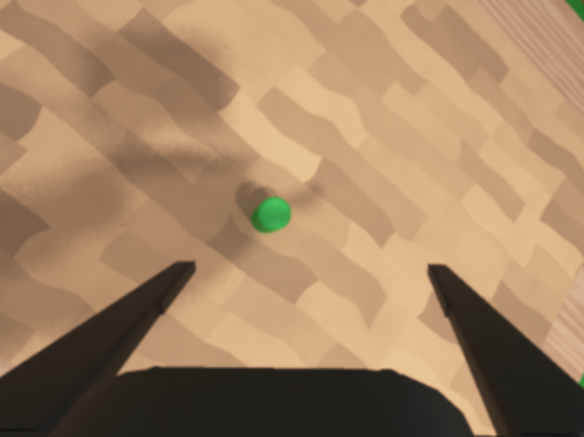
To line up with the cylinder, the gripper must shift left.
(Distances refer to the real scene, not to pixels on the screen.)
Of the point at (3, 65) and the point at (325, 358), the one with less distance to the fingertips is the point at (325, 358).
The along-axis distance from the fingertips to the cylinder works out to 4 inches.
